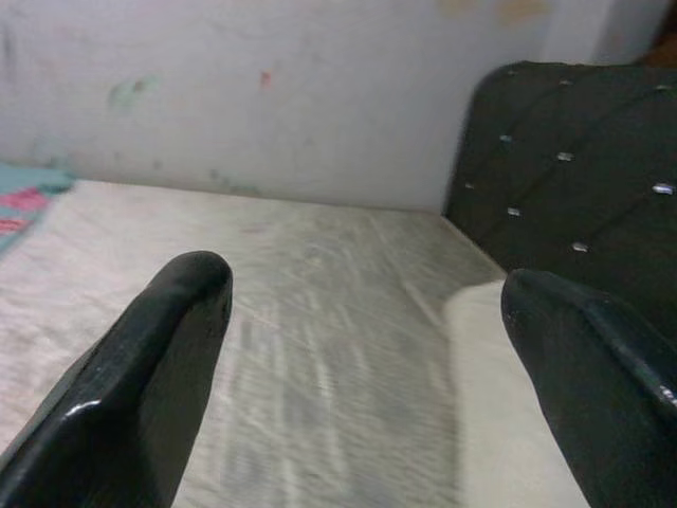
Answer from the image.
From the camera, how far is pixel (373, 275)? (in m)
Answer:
I'd estimate 1.085 m.
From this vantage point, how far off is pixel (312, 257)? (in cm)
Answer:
Roughly 111.7 cm from the viewpoint.
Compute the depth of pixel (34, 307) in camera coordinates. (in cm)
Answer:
Its depth is about 75.2 cm.
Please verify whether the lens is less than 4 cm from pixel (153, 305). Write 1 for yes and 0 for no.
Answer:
0
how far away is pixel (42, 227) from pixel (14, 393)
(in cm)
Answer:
Somewhere around 58.7 cm.
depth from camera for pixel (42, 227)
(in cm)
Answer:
103.1 cm, roughly.
